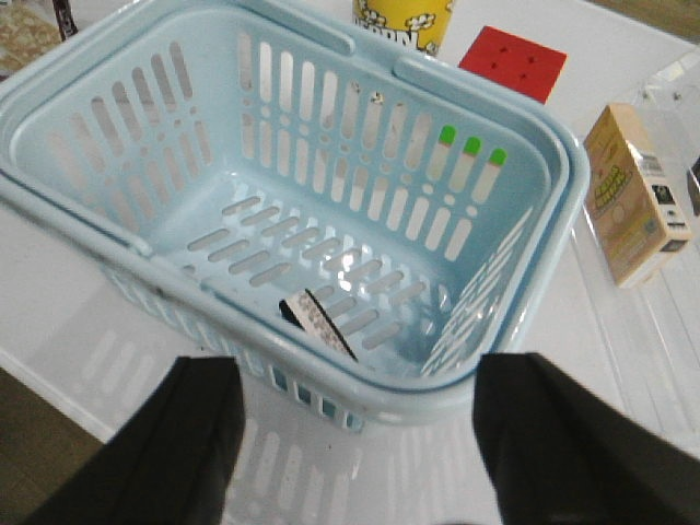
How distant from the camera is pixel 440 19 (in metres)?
0.51

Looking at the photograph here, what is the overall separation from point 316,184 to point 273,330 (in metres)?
0.27

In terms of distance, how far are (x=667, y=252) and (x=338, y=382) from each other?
0.34 metres

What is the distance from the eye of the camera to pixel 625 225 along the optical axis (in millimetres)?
474

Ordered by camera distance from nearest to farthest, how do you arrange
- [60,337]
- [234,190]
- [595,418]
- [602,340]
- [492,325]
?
[595,418], [492,325], [60,337], [602,340], [234,190]

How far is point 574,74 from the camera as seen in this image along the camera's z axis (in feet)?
2.15

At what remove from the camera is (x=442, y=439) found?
0.41 m

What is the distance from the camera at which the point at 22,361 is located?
41.0 centimetres

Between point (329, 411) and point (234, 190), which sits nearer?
point (329, 411)

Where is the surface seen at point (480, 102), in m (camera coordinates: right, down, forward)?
(0.086, -0.094, 0.345)

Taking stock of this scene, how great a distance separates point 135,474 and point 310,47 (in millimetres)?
348

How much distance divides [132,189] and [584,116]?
1.598 ft

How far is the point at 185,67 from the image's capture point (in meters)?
0.43

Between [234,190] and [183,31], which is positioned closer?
[183,31]

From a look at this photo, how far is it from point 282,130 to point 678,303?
38.8cm

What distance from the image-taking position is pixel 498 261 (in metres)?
0.34

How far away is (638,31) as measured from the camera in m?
0.72

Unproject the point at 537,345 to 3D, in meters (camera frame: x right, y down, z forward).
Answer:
(0.161, 0.080, 0.457)

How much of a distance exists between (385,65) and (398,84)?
0.02m

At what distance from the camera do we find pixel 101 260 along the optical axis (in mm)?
262

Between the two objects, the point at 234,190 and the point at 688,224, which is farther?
the point at 234,190

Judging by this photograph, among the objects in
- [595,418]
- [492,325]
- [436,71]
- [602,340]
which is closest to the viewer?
[595,418]

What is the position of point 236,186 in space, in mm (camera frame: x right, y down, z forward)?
(-105, -60, 512)
